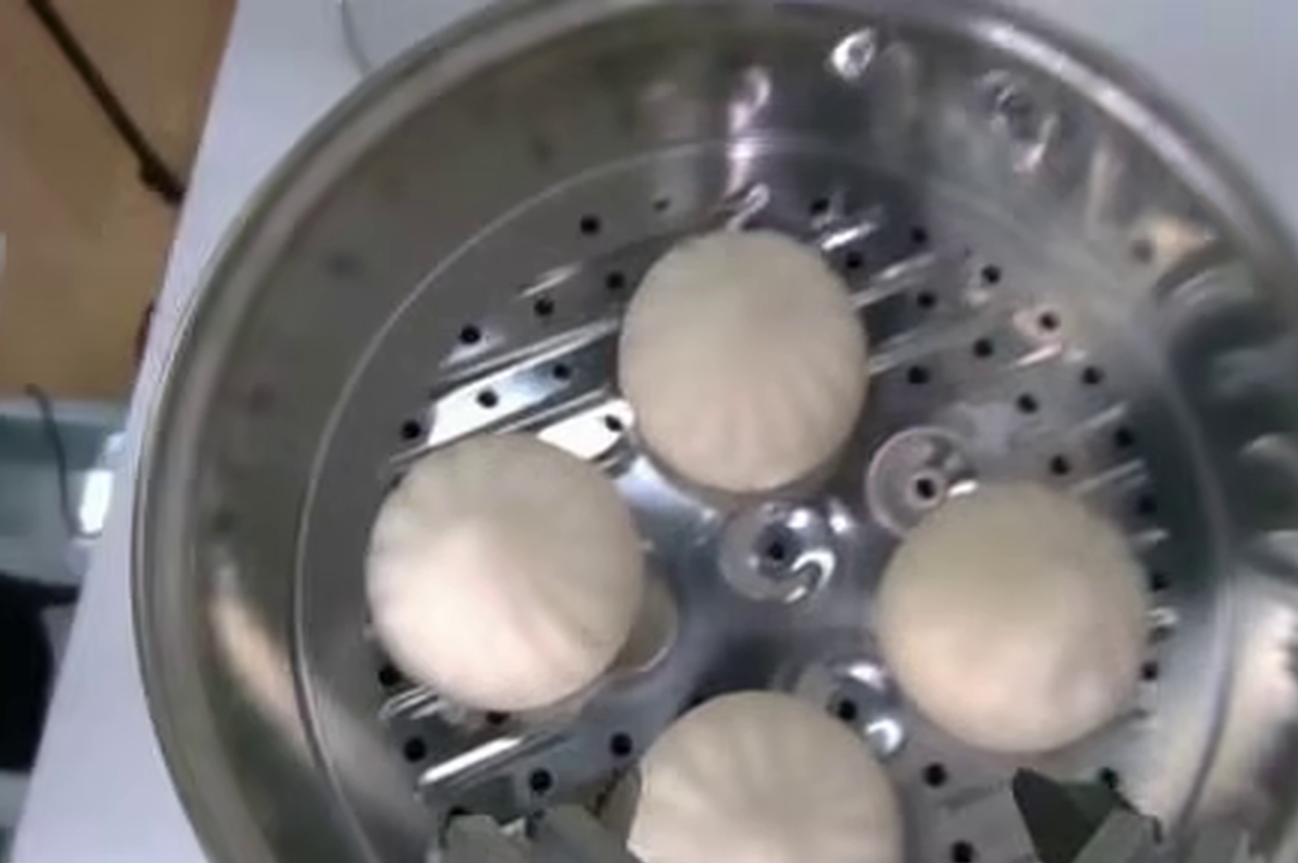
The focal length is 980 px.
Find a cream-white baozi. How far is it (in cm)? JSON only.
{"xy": [505, 549], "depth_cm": 25.3}
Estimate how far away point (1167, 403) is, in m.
0.312
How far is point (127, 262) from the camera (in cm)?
125.0
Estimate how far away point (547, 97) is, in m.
0.285
